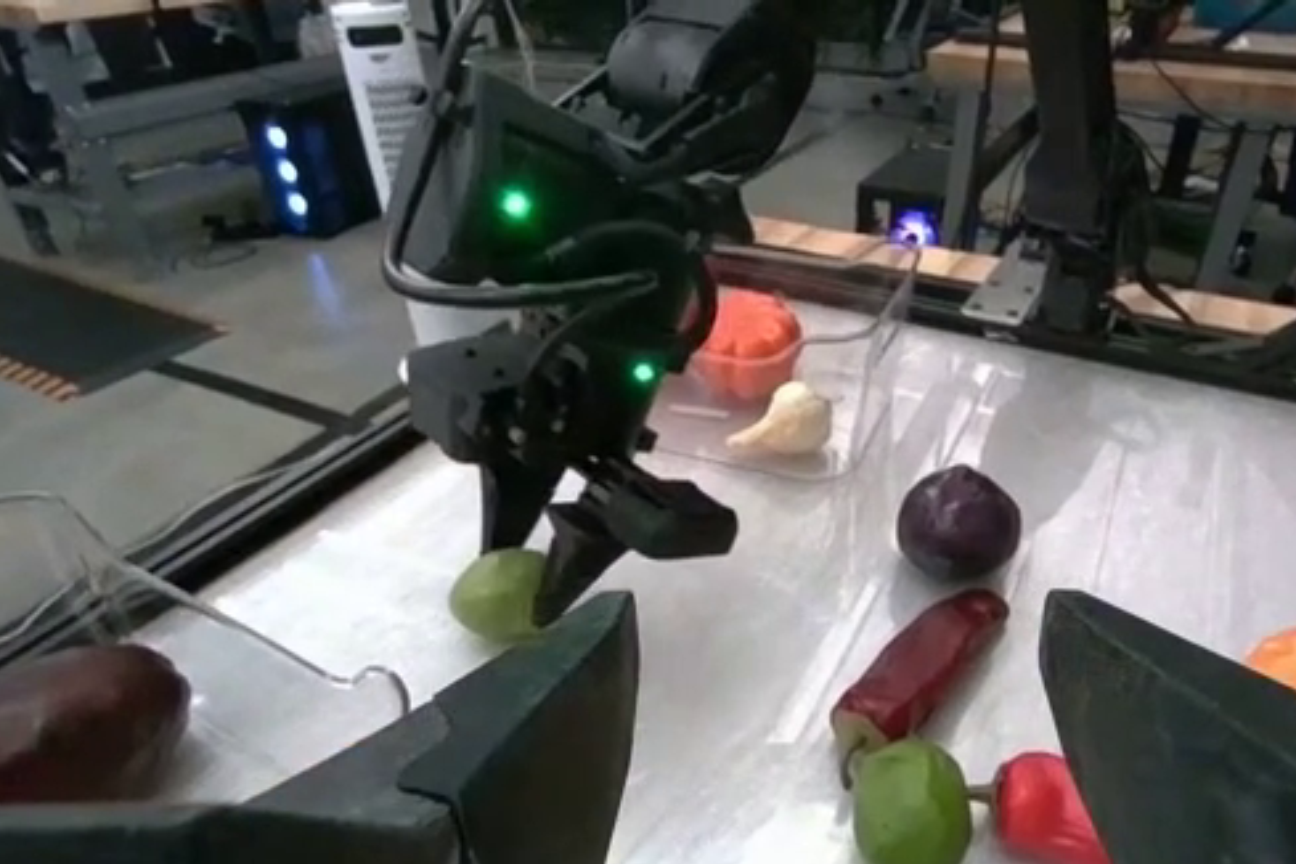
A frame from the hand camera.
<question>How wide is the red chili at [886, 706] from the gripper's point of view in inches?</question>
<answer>1.4 inches.</answer>
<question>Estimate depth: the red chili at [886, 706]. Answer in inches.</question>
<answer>14.3 inches.</answer>
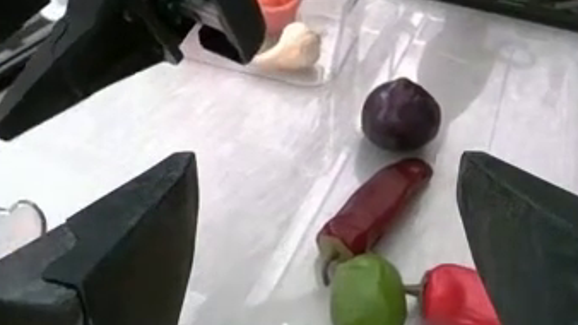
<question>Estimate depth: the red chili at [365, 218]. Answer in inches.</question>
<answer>14.7 inches.</answer>
